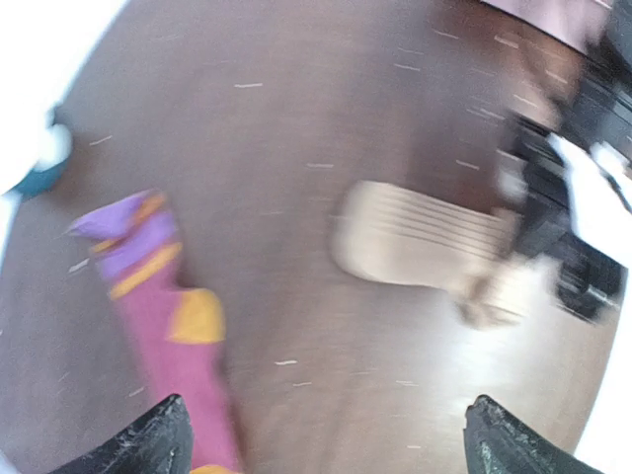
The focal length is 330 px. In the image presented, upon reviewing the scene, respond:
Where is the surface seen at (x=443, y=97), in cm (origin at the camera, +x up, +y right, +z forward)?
(13.5, 10.8, 26.7)

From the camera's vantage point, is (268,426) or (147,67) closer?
(268,426)

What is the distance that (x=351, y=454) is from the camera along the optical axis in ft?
0.77

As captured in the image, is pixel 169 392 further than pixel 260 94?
No

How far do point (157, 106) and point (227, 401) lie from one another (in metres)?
0.29

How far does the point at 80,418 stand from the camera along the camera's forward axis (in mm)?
261

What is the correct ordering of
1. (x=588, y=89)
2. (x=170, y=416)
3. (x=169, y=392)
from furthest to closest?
(x=169, y=392)
(x=588, y=89)
(x=170, y=416)

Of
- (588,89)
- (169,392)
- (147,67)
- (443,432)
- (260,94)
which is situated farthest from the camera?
(147,67)

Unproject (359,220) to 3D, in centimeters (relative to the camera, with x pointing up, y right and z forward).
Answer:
(2.1, 2.8, 25.9)

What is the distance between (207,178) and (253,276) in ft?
0.32

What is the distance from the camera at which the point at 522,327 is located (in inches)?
9.23

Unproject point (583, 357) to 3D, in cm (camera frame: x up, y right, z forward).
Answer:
(-9.9, 23.0, 22.3)

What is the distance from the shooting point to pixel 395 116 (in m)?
0.27

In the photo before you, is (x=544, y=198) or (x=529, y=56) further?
(x=529, y=56)

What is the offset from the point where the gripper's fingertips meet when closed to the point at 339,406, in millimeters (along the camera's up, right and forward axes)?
(-72, 10, 148)

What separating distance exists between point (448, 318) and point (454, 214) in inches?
3.24

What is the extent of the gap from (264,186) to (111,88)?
0.25 metres

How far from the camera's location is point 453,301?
0.800 ft

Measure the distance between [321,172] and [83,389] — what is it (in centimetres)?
32.7

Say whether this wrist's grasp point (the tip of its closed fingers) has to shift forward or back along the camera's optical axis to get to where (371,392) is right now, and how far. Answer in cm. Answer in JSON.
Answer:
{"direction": "forward", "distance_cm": 14.8}

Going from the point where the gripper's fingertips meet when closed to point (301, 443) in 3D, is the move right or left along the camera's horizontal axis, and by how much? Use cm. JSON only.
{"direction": "left", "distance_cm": 2.0}

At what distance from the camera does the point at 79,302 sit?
0.28 m

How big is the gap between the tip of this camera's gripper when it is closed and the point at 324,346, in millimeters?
158

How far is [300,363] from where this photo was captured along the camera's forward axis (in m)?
0.25

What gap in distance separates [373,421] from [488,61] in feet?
1.13

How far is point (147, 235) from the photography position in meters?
0.27

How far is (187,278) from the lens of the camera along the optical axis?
0.27m
